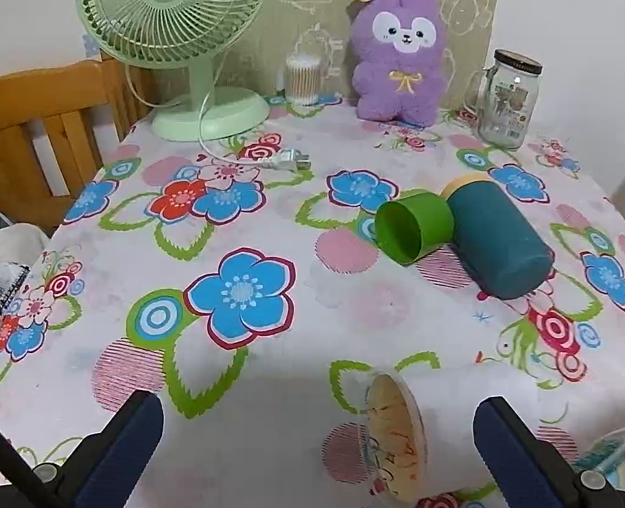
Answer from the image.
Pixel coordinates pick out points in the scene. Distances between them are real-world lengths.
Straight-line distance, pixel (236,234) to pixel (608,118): 30.9 in.
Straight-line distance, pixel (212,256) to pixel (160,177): 6.2 in.
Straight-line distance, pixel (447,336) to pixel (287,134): 13.5 in.
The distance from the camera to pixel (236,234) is 13.2 in.
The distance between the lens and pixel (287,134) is 19.2 in.
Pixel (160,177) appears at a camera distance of 16.0 in.
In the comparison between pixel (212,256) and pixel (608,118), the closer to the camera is pixel (212,256).
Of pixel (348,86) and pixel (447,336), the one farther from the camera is pixel (348,86).
